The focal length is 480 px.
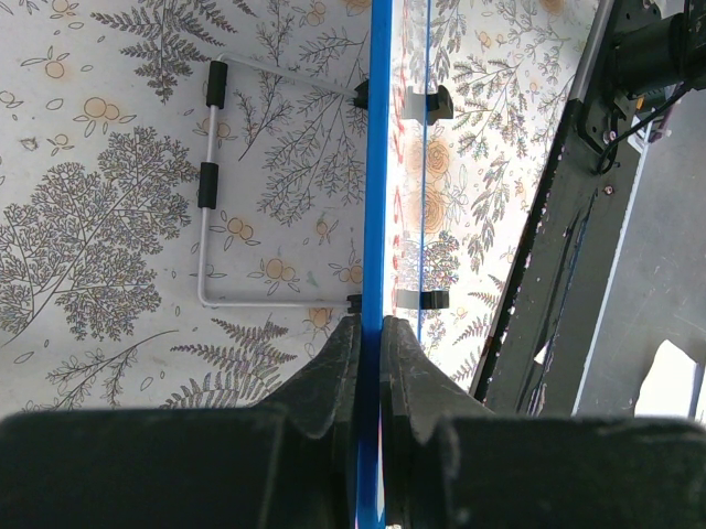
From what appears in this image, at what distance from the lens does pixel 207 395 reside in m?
0.290

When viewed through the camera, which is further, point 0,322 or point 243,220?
point 243,220

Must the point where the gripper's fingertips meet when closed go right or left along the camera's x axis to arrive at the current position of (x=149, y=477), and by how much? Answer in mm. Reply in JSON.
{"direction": "left", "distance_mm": 21}

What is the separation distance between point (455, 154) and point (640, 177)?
27.0 cm

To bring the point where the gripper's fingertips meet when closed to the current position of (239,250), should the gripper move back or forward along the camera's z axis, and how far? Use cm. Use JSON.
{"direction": "forward", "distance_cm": 15.0}

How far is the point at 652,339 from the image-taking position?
0.523m

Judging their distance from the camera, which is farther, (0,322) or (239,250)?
(239,250)

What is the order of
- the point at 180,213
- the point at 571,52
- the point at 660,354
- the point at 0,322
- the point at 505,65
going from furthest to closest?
the point at 660,354
the point at 571,52
the point at 505,65
the point at 180,213
the point at 0,322

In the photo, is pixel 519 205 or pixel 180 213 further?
pixel 519 205

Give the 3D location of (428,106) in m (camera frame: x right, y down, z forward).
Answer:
(0.055, -0.114, 0.341)

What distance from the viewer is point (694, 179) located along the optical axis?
566 millimetres

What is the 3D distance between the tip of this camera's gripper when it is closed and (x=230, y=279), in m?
0.169

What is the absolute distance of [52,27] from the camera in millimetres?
253

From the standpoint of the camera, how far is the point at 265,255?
0.306 m

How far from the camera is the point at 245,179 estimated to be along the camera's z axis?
11.83 inches

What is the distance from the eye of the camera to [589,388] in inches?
18.36

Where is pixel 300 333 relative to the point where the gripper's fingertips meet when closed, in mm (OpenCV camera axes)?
(-42, 26, 169)

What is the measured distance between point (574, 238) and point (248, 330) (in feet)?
1.075

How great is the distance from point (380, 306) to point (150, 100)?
0.216m

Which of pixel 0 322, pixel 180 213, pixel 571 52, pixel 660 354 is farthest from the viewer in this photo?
pixel 660 354

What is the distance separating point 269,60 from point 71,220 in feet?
0.498

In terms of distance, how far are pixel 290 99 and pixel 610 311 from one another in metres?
0.390

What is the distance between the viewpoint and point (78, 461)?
0.032 meters

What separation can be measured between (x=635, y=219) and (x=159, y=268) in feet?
1.587

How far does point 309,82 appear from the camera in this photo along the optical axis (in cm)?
31.9

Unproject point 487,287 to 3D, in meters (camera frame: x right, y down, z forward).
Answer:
(0.115, 0.019, 0.400)

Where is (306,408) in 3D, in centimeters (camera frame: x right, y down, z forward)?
(-0.7, 2.3, 7.7)
